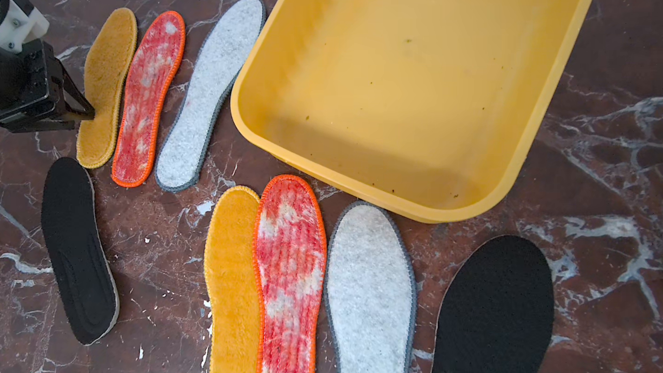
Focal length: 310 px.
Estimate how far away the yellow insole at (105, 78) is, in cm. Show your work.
Physical size ~ 23.8 cm
Opposite edges: (87, 168), (120, 8)
Size in the image = sqrt((120 - 87)**2 + (168 - 8)**2) = 163 px
Distance from the camera = focal length * physical size / size in the image = 310 * 23.8 / 163 = 45.3 cm
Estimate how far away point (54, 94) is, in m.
0.34
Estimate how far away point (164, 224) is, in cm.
36.3
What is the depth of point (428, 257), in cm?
28.9
